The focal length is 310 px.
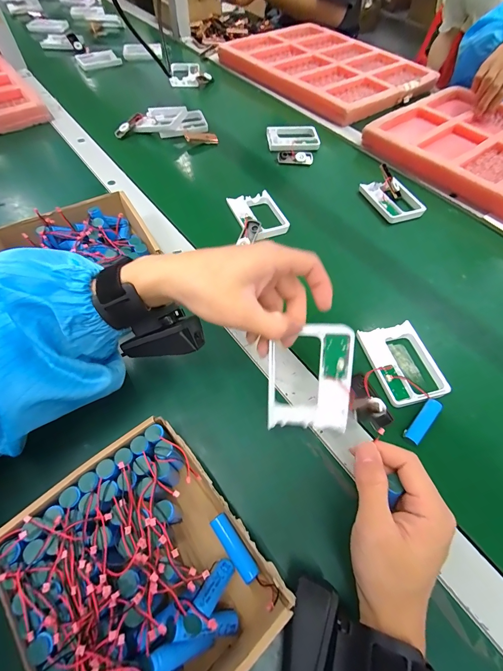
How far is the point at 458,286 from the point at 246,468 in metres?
0.37

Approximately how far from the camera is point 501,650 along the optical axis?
0.23 metres

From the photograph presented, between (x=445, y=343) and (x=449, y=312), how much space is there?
47 millimetres

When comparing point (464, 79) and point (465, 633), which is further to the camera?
point (464, 79)

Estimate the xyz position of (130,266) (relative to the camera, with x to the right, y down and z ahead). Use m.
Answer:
(-0.088, -0.050, 0.226)

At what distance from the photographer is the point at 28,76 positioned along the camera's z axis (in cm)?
73.3

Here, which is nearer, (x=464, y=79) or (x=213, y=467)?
(x=213, y=467)

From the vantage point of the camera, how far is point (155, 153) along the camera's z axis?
2.161ft

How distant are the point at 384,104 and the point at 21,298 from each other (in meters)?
0.79

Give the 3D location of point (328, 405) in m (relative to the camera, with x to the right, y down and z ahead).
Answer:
(0.066, 0.060, 0.269)

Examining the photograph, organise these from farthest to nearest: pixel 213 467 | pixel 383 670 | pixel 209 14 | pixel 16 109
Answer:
1. pixel 209 14
2. pixel 16 109
3. pixel 213 467
4. pixel 383 670

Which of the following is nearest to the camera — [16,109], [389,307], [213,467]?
[213,467]

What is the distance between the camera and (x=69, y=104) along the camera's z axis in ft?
2.85

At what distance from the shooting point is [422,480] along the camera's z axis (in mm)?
218

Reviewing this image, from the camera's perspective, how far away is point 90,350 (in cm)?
24.6

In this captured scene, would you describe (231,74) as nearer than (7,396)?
No

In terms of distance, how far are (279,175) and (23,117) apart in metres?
0.49

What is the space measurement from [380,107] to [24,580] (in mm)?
900

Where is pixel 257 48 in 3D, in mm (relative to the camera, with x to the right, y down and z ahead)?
(15, -737, 801)

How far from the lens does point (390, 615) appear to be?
19.5 centimetres

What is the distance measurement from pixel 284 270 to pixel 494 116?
2.501ft

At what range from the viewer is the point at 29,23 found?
3.133ft

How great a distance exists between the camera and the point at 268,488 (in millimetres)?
289
